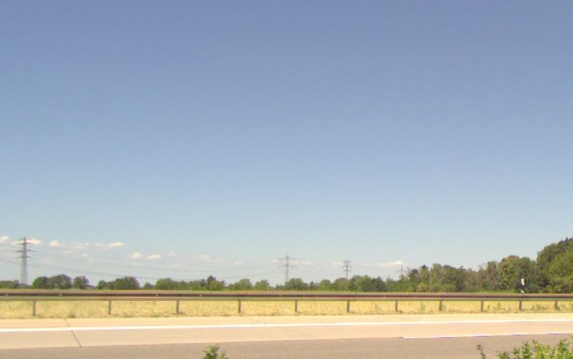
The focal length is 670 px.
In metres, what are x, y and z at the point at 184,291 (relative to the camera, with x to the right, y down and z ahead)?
(-3.17, 3.43, 21.92)

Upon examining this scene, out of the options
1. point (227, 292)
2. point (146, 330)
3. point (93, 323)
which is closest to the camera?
point (146, 330)

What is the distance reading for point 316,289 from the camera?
23385 mm

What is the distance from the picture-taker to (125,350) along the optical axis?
1226 centimetres

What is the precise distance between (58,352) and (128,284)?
9.57 m

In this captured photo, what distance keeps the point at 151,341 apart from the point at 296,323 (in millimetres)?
5332

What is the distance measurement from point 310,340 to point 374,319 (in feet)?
19.3

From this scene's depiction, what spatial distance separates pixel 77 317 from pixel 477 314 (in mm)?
11998

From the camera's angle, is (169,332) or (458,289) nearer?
(169,332)

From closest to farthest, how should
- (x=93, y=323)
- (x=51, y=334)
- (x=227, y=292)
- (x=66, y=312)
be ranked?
(x=51, y=334) < (x=93, y=323) < (x=66, y=312) < (x=227, y=292)

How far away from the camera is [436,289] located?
25105 mm

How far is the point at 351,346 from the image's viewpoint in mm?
13031

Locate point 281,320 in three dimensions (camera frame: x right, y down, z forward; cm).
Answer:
(-13, 378, 1883)

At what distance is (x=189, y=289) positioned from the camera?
72.1ft

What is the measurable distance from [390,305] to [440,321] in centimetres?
619

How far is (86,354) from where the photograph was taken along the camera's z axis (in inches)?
458

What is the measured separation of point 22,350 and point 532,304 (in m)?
20.6

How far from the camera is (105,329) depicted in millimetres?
15519

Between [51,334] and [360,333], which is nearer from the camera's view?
[51,334]

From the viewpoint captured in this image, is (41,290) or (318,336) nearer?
(318,336)

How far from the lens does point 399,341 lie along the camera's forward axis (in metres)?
13.8

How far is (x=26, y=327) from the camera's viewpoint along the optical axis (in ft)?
52.1

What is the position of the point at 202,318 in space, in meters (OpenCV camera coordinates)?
(-2.28, 3.69, 18.93)
